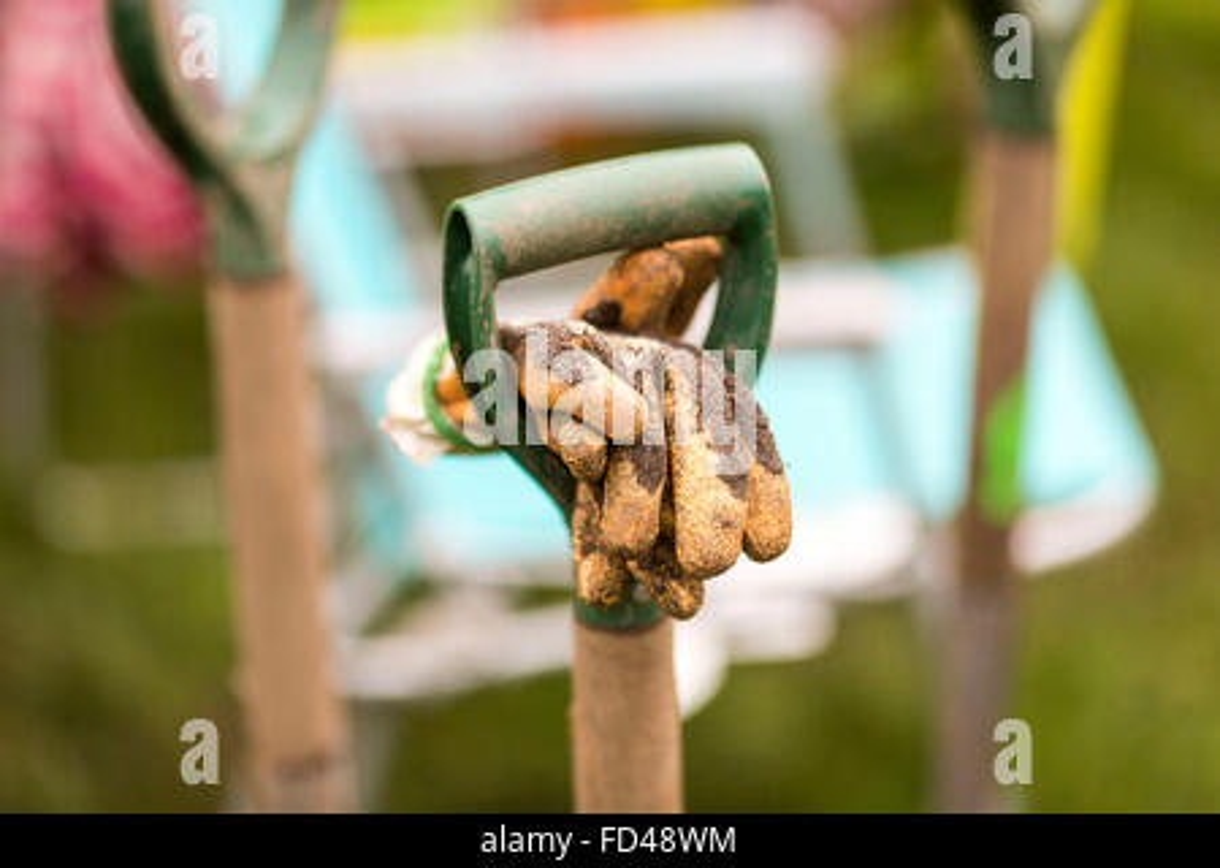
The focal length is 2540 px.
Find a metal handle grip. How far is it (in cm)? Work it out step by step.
Location: (605, 229)
Edge pixels: (445, 291), (771, 207)
Size in the image = √((771 - 445)² + (291 - 207)²) = 337 px
Real size ≈ 12.2 cm
Depth = focal length × real size / size in the image = 2540 × 12.2 / 337 = 92.0 cm
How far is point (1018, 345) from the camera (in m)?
1.241
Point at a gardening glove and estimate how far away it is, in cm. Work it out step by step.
Location: (652, 440)
Edge pixels: (586, 294), (700, 603)
Size in the image = √((700 - 586)² + (603 - 294)²) = 329 px
Real size ≈ 11.7 cm
Depth = focal length × real size / size in the image = 2540 × 11.7 / 329 = 90.3 cm
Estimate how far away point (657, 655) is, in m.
0.979
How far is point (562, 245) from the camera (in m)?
0.915
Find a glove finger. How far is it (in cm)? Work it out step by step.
Location: (700, 481)
Edge pixels: (676, 353), (717, 573)
Size in the image = √((717 - 676)² + (573 - 353)²) = 224 px
Real size ≈ 7.8 cm
Depth = focal length × real size / size in the image = 2540 × 7.8 / 224 = 88.4 cm
